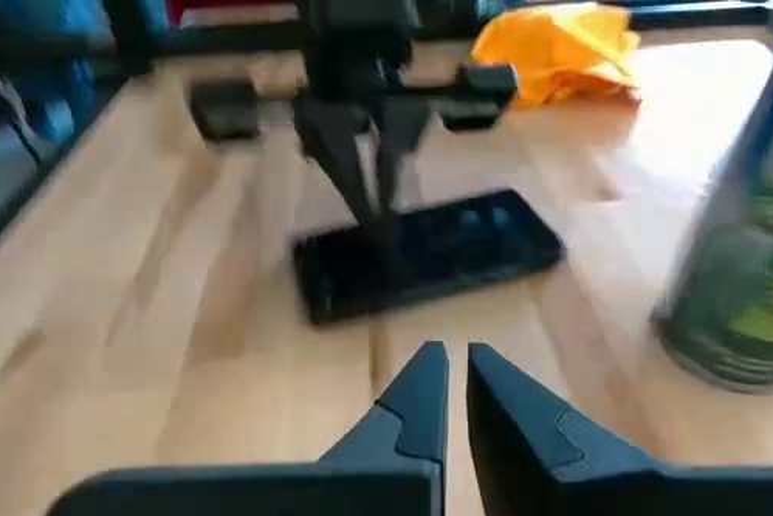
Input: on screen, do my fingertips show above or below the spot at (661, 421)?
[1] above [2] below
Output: [1]
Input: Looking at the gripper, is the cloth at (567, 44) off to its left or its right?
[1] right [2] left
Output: [1]
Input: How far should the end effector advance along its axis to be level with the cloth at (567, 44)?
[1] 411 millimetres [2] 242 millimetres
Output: [1]
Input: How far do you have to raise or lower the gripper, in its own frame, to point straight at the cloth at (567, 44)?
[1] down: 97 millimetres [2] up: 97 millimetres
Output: [2]
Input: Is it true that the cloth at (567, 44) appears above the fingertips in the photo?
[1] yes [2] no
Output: [1]
